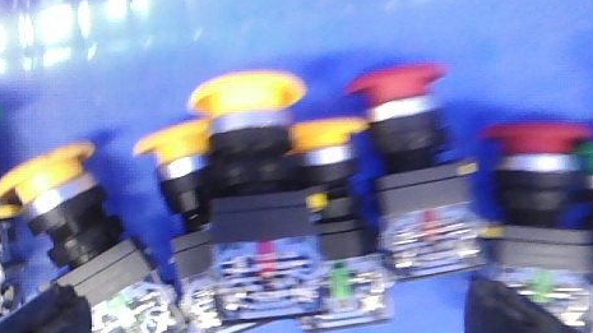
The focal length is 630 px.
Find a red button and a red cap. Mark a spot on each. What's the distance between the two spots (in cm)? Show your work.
Red button: pixel (536, 137), depth ≈ 22.3 cm
Red cap: pixel (383, 86), depth ≈ 22.5 cm
Difference across the image ≈ 5.6 cm
Depth difference = 22.5 − 22.3 = 0.2 cm
Straight-line distance = √(difference across the image² + depth difference²) = √(5.6² + 0.2²) = 5.6 cm
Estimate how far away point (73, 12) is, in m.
0.247
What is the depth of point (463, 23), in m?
0.255
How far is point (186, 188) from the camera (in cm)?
21.7
